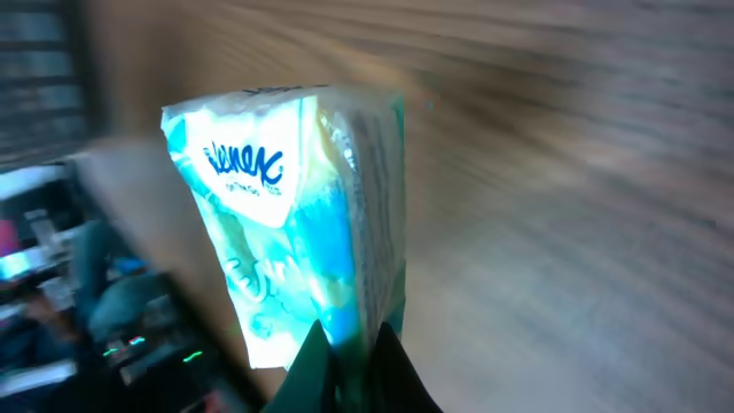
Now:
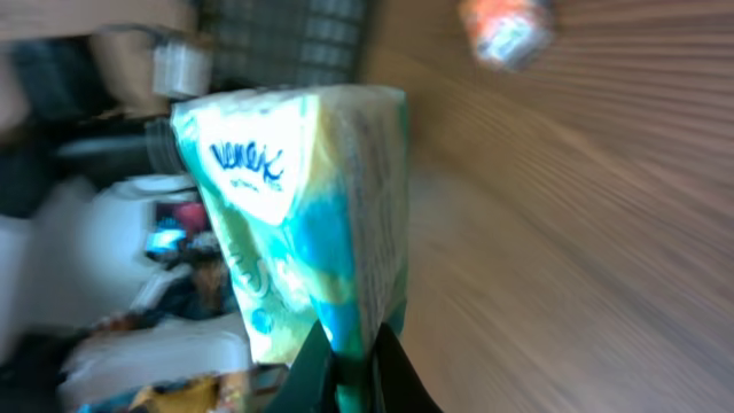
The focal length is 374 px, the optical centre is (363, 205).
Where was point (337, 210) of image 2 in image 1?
moved
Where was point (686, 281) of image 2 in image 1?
[615, 285]
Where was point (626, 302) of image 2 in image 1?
[537, 313]
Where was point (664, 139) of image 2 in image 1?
[555, 60]
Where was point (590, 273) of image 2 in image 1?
[482, 276]
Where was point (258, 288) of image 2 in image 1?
moved
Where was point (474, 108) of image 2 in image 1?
[278, 44]
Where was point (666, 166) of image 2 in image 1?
[565, 108]
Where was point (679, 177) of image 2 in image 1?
[587, 123]
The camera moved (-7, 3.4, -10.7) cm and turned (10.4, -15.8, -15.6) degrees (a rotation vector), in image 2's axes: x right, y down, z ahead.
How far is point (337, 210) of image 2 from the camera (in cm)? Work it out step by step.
Match in image 1: it moved, so can't triangulate
Depth by eye ~ 7.3 cm
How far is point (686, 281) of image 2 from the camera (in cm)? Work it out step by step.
Match in image 1: (615, 285)
Lens distortion: small
Corrected for the turn = (615, 285) rotated by (-10.4, 15.8, 15.6) degrees = (781, 505)
Shift in y = 505 - 281 = 224 px
Pixels from centre = 505 - 205 = 300 px
Depth = (focal length * move down - pixels from centre * move ahead) / shift = (374 * 3.4 - 300 * (-10.7)) / 224 = (1271.6 - (-3210)) / 224 = 4481.6 / 224 = 20.0 cm
